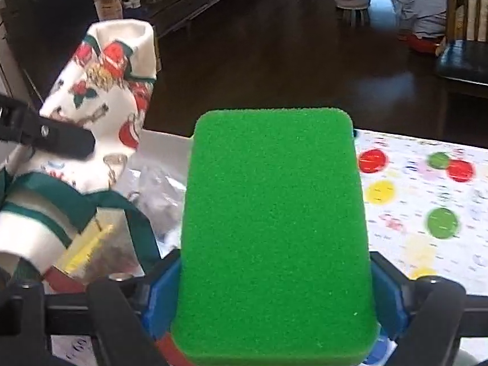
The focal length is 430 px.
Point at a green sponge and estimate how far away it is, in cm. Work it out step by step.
Position in the image: (275, 282)
Edges: (181, 242), (367, 238)
Apparent size = √((367 - 181)² + (242 - 238)²) = 186 px
Actual size ≈ 6.0 cm
Depth = focal length × actual size / apparent size = 430 × 6.0 / 186 = 13.9 cm
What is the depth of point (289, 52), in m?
2.658
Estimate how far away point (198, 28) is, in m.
3.231
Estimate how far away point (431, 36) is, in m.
2.291
